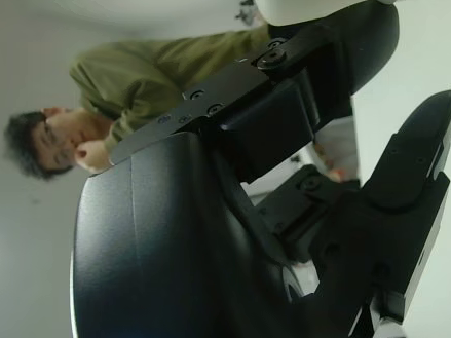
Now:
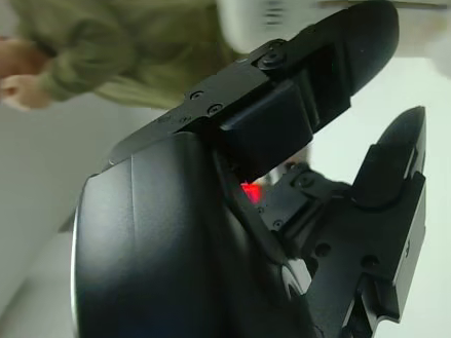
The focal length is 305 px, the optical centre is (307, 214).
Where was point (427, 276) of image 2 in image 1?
out of view
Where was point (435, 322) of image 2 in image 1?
out of view
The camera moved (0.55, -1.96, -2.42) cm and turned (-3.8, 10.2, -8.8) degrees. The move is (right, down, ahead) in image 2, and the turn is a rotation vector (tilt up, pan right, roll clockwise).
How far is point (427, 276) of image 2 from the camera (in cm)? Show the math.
In image 1: out of view, so can't triangulate
Depth by eye ≈ 29.9 cm
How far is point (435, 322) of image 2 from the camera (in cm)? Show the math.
In image 1: out of view, so can't triangulate
Depth by eye ≈ 29.9 cm
